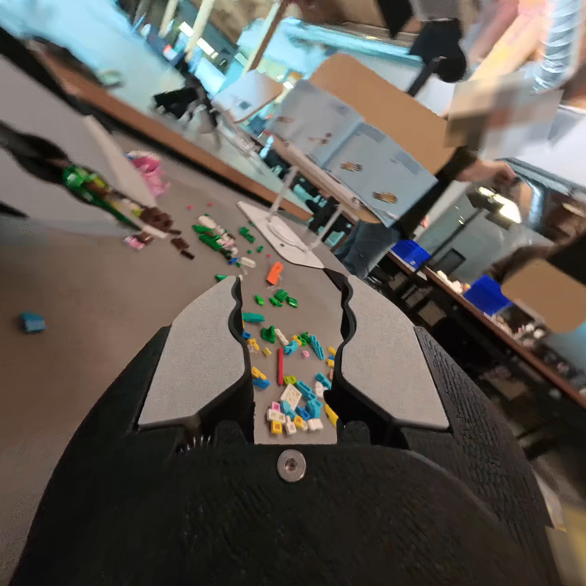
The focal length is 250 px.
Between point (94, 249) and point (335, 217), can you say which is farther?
point (335, 217)

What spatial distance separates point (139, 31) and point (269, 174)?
5338 millimetres

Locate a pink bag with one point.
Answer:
[147, 173]

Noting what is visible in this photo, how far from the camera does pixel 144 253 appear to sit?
263 mm

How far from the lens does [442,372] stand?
0.07m

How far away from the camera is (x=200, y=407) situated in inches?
2.49

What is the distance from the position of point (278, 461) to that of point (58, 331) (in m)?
0.18

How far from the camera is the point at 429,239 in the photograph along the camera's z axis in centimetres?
376.4

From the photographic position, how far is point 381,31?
4.13m

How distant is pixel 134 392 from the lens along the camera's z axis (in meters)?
0.07

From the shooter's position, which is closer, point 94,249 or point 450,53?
point 94,249

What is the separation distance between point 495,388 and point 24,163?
4.35 meters

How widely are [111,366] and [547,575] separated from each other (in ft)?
0.66

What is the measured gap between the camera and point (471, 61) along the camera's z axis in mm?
2392

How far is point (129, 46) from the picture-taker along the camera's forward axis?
1170mm

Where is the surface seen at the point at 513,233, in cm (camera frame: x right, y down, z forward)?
(278.7, -74.8, 313.1)

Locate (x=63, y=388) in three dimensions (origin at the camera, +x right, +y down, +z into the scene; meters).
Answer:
(-0.128, 0.053, 0.139)

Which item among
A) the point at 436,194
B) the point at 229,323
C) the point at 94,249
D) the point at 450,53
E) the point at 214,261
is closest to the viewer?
the point at 229,323
